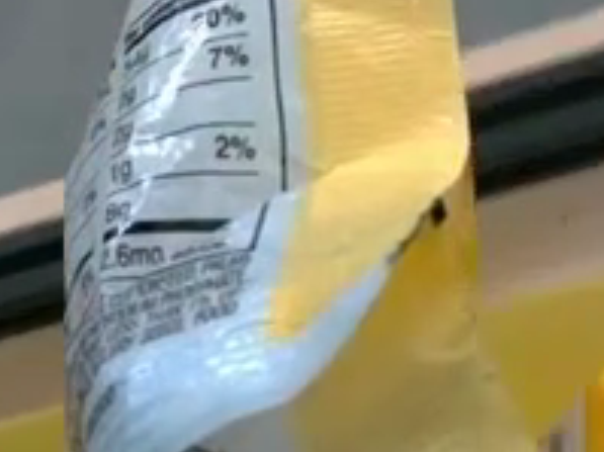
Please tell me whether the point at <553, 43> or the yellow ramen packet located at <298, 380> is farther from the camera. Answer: the point at <553, 43>
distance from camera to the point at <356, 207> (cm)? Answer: 7.6 centimetres
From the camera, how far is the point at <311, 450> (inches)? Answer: 2.5 inches
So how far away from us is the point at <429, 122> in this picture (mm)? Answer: 81 millimetres
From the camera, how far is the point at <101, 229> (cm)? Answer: 8.0 centimetres
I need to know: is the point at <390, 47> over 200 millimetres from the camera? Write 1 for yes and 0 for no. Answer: 0
